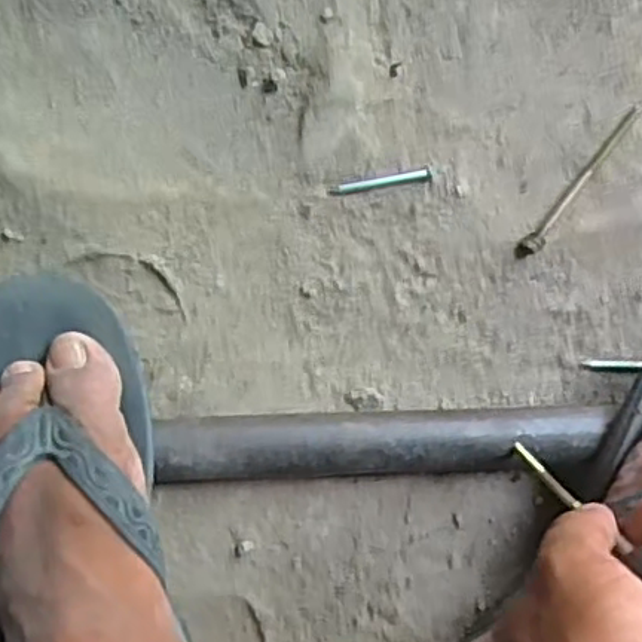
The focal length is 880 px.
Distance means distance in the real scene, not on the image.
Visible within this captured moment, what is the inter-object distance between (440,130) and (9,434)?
250mm

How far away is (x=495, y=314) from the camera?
0.458 metres

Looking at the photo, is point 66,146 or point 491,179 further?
point 491,179

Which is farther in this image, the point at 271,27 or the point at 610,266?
the point at 610,266

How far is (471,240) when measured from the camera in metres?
0.449

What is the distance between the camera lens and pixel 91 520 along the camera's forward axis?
0.346m

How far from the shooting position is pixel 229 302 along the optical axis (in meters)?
0.431

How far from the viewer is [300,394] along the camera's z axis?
44.1cm

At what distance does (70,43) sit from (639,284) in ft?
1.020

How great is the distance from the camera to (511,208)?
451 mm

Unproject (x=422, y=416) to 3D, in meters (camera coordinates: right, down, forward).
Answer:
(0.049, 0.047, 0.430)

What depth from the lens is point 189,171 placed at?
42.1cm

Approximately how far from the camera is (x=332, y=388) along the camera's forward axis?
44.3cm

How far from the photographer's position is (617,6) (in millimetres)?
454

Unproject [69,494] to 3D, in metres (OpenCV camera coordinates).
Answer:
(-0.100, 0.069, 0.346)

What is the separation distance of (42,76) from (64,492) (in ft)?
0.642

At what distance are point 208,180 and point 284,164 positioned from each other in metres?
0.038

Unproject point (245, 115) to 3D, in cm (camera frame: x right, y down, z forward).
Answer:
(-3.6, -9.9, 42.5)

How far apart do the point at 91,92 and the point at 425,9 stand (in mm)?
167

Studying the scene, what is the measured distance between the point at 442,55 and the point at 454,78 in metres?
0.012
